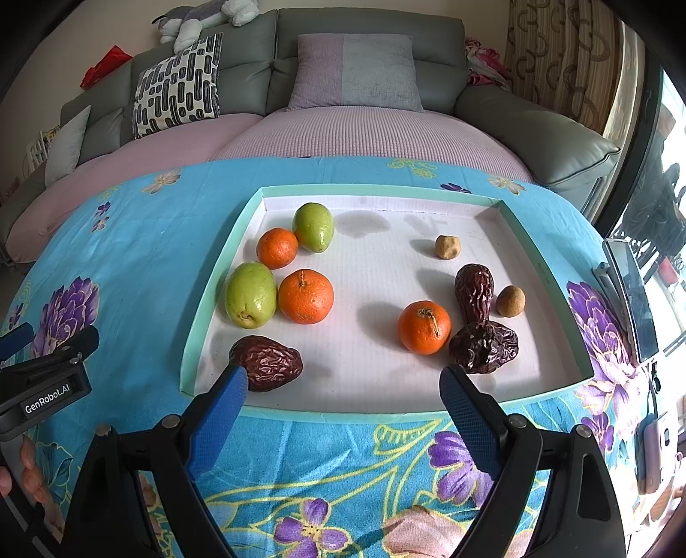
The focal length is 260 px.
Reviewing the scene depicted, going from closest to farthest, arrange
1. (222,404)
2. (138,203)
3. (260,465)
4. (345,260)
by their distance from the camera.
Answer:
(222,404), (260,465), (345,260), (138,203)

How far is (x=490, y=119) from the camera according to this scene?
0.57 meters

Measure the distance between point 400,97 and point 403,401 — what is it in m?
0.80

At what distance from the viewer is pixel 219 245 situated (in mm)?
250

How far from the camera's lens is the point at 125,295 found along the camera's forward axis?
0.21 metres

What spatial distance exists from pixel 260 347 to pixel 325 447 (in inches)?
2.82

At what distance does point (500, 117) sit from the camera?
0.53 m

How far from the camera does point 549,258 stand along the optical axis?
24.2 cm

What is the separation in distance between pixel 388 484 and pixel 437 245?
198 mm

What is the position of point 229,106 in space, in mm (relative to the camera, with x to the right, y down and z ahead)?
(-421, -707, 731)

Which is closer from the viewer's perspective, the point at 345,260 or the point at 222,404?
the point at 222,404

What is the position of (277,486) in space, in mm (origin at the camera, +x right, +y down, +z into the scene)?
(-37, 110, 120)

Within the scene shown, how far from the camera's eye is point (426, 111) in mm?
685

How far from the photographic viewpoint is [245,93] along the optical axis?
72.1cm

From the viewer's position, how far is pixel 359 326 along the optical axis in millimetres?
190

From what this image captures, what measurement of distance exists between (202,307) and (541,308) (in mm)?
291

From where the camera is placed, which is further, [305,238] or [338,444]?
[305,238]

